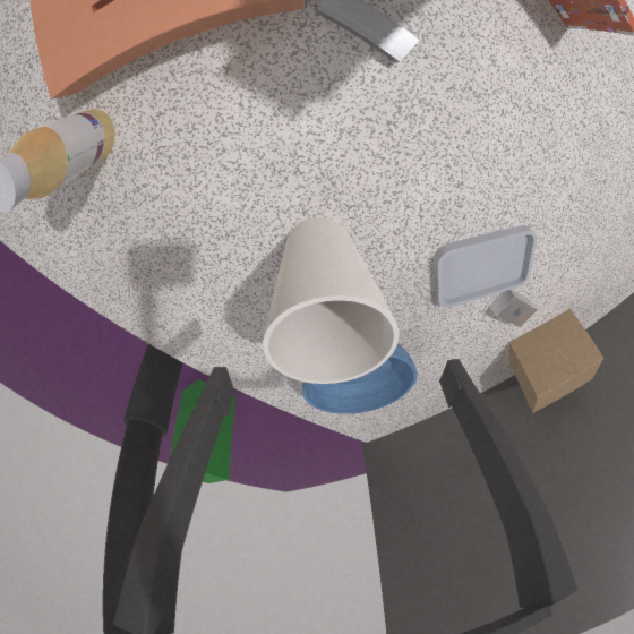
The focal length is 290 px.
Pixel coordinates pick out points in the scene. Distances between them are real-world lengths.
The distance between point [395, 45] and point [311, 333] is 0.207m.
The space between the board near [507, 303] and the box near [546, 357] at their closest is 0.055m.
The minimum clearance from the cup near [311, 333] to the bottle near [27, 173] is 0.154m.
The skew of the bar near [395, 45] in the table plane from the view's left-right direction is 32°.
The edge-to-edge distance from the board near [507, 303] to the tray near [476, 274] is 0.005m.
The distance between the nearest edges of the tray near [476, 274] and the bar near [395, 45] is 0.161m.
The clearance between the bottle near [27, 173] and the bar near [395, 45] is 0.158m.
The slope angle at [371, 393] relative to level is 70°.
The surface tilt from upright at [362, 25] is 89°.
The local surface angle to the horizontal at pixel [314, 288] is 84°.
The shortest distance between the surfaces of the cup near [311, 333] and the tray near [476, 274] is 0.080m.
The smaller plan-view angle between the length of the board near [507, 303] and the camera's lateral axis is 23°.
